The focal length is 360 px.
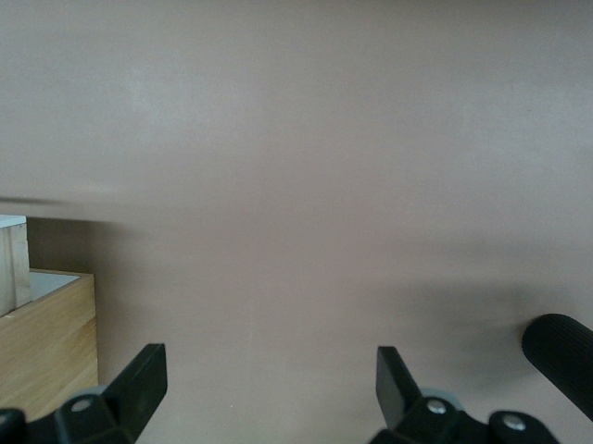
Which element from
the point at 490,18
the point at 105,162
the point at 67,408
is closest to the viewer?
the point at 67,408

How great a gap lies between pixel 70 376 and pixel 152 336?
12.6cm

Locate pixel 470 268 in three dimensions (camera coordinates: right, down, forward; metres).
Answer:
(0.270, 0.072, 0.563)

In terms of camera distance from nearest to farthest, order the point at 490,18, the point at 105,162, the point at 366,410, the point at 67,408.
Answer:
1. the point at 67,408
2. the point at 490,18
3. the point at 105,162
4. the point at 366,410

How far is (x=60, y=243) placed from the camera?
583 millimetres

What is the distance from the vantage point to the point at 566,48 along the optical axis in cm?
49.5

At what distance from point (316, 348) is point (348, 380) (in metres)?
0.082

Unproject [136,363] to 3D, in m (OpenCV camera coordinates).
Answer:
(-0.060, 0.052, 0.131)

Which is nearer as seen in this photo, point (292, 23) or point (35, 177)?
point (292, 23)

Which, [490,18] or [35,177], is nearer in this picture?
[490,18]

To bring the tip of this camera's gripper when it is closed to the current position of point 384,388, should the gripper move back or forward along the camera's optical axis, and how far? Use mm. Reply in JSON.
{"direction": "back", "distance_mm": 30}

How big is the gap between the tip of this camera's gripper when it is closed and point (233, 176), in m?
0.417

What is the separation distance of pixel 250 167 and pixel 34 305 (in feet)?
1.118

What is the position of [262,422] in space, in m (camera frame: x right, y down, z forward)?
(-0.065, 0.355, 0.634)

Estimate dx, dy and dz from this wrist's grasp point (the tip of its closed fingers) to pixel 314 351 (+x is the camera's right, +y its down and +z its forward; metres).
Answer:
(0.037, 0.157, 0.438)

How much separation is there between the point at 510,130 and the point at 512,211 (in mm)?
120

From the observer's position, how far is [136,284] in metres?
0.592

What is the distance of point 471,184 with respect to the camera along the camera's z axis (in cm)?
53.6

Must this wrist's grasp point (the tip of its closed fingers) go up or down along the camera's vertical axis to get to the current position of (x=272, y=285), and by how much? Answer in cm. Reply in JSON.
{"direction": "down", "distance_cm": 4.1}

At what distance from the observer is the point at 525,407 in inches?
23.90

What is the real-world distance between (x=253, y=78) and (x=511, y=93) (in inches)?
14.66

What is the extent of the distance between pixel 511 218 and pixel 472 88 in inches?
8.08

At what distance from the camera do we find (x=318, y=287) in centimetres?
57.8

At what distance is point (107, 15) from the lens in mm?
510

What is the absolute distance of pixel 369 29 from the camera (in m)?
0.499

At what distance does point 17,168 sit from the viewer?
56.1 cm

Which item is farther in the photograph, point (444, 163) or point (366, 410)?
point (366, 410)
